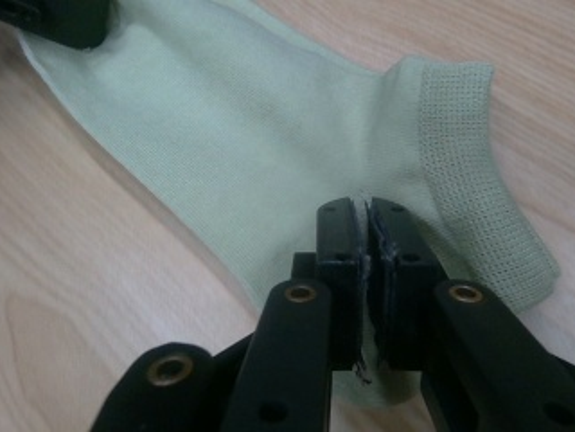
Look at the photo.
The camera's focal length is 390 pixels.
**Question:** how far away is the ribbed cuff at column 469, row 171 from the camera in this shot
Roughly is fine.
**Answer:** 8 centimetres

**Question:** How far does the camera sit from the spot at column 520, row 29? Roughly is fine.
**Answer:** 13 centimetres

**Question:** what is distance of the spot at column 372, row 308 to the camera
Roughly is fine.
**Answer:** 8 centimetres

